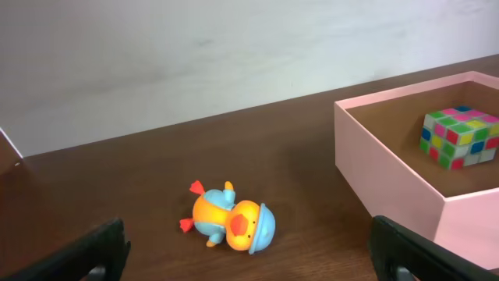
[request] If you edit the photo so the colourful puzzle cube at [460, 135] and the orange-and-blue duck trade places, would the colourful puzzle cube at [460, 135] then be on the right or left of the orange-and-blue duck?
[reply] Left
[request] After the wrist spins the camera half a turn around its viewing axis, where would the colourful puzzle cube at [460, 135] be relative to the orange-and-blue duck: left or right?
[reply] Left
